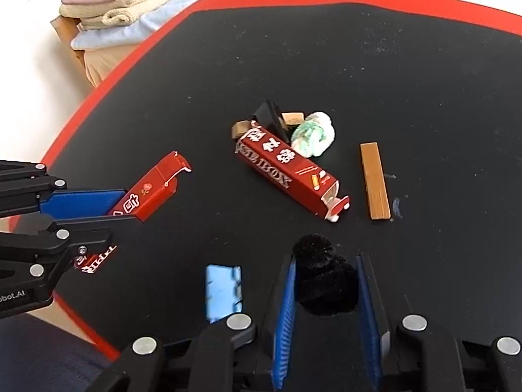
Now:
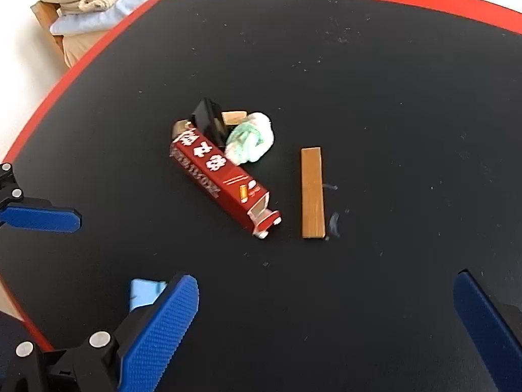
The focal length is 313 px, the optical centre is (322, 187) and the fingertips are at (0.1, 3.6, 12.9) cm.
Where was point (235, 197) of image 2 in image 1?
[308, 185]
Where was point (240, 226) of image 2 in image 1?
[310, 212]
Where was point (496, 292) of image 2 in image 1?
out of view
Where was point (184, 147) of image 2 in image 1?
[253, 143]
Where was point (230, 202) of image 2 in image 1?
[302, 190]
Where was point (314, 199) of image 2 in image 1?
[377, 186]
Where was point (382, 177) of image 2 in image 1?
[432, 167]
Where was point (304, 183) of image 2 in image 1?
[367, 173]
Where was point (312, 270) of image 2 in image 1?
[382, 246]
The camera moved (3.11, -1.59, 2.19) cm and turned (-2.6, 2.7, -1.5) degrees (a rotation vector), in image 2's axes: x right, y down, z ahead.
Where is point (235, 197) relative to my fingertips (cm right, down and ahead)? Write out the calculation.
Same point in image 1: (308, 185)
Lens distortion: small
Corrected for the turn = (308, 185) rotated by (2.6, -2.7, 1.5) degrees = (293, 170)
Shift in x = 293 - 235 = 58 px
Pixels from centre = 293 - 322 = -29 px
Depth = (focal length * move right - pixels from centre * move ahead) / shift = (313 * 3.11 - (-29) * 2.19) / 58 = (973.43 - (-63.51)) / 58 = 1036.94 / 58 = 17.9 cm
Right of the camera = (x - centre x) * depth / focal length = (235 - 322) * 17.9 / 313 = -5.0 cm
Down from the camera = (y - centre y) * depth / focal length = (197 - 187) * 17.9 / 313 = 0.6 cm
From the fingertips = (right, down, depth) - fingertips = (-5.0, 0.6, 17.9) - (0.1, 3.6, 12.9) = (-5.1, -3.0, 5.0) cm
If I closed now, would that point be between the fingertips? no
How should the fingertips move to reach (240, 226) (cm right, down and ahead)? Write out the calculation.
Same point in image 1: (310, 212)
Lens distortion: small
Corrected for the turn = (310, 212) rotated by (2.6, -2.7, 1.5) degrees = (295, 197)
Shift in x = 295 - 240 = 55 px
Pixels from centre = 295 - 322 = -27 px
Depth = (focal length * move right - pixels from centre * move ahead) / shift = (313 * 3.11 - (-27) * 2.19) / 55 = (973.43 - (-59.13)) / 55 = 1032.56 / 55 = 18.8 cm
Right of the camera ≈ -5.1 cm
Down from the camera ≈ 2.4 cm
From the fingertips = (right, down, depth) - fingertips = (-5.1, 2.4, 18.8) - (0.1, 3.6, 12.9) = (-5.2, -1.2, 5.9) cm
If I closed now, would that point be between the fingertips? no
